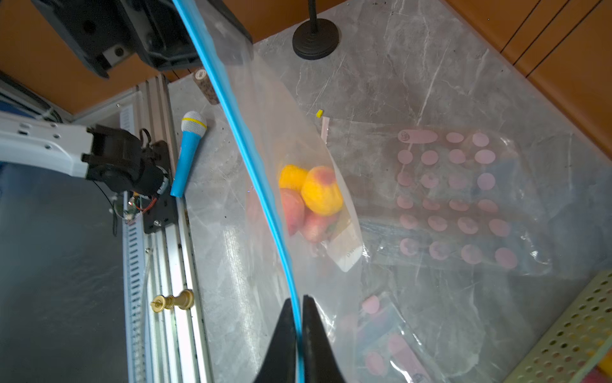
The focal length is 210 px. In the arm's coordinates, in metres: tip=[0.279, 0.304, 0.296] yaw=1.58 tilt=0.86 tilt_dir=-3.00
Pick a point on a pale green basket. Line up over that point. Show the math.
Pale green basket: pixel (547, 363)
Spot straight below the gripper: (326, 288)
Error right in the image ≈ 0.258 m
Error up in the image ≈ -0.072 m
Image right, in the arm's axes = (cos(yaw), sin(yaw)) = (cos(1.58), sin(1.58)) = (-0.009, 1.000)
Image up, in the arm's axes = (-sin(yaw), cos(yaw)) = (-1.000, -0.009)
Move = error right · image right + error up · image up = 0.258 · (-0.009, 1.000) + (-0.072) · (-1.000, -0.009) = (0.070, 0.259) m
Goal = tip + move = (0.279, 0.304) + (0.070, 0.259) = (0.349, 0.563) m
Length of the move = √(0.070² + 0.259²) = 0.268 m
Lined up to begin with (within 0.02 m)? 0.268 ≥ 0.02, so no
